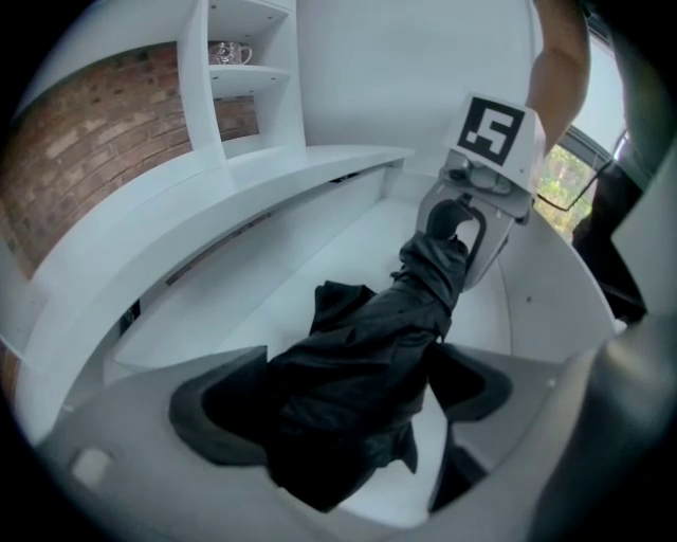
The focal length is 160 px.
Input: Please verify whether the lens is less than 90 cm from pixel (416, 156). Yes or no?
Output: Yes
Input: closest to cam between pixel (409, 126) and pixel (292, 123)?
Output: Pixel (292, 123)
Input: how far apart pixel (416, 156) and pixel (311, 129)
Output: 57.0 cm
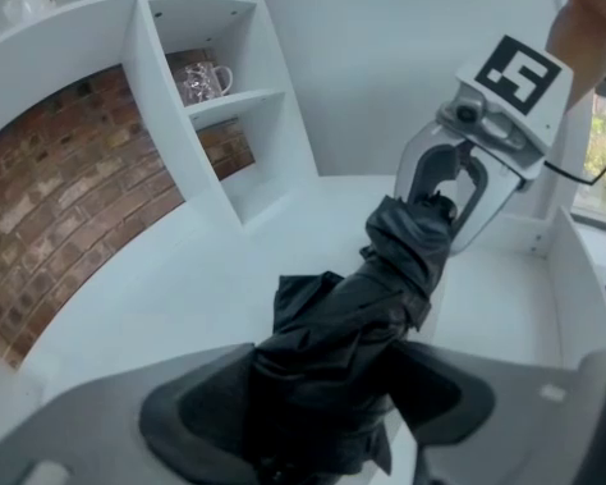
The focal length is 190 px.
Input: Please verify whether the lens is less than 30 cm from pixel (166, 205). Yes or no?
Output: No
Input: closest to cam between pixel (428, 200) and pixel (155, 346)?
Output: Pixel (428, 200)
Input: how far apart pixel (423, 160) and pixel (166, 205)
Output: 63.9 cm
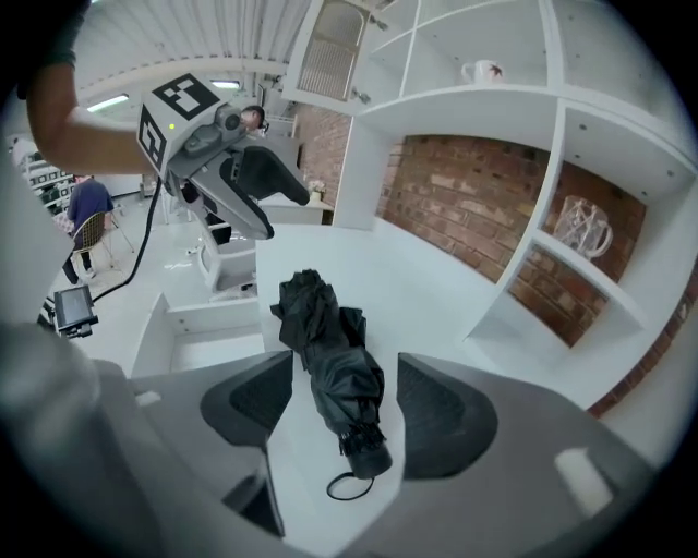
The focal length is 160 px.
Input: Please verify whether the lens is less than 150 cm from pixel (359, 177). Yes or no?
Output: Yes
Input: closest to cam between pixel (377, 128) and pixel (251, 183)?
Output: Pixel (251, 183)
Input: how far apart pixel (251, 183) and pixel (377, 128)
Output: 73.4 cm
